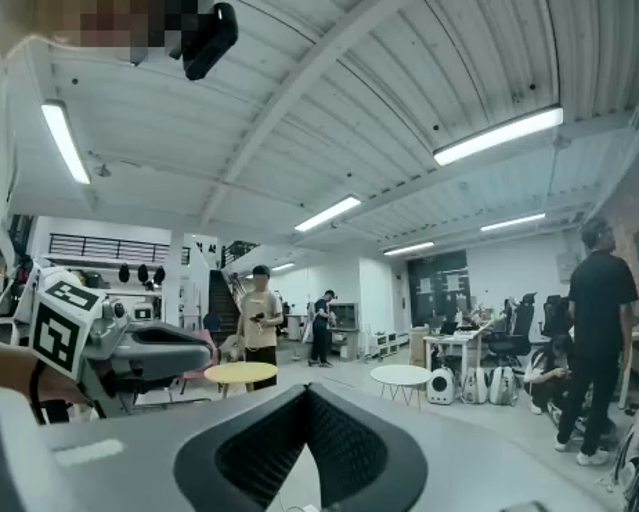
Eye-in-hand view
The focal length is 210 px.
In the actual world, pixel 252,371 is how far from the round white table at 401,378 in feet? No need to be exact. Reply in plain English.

Estimated: 4 ft.

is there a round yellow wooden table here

yep

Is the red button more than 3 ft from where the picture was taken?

No red button in view, so I can't say.

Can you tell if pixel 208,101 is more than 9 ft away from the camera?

nope

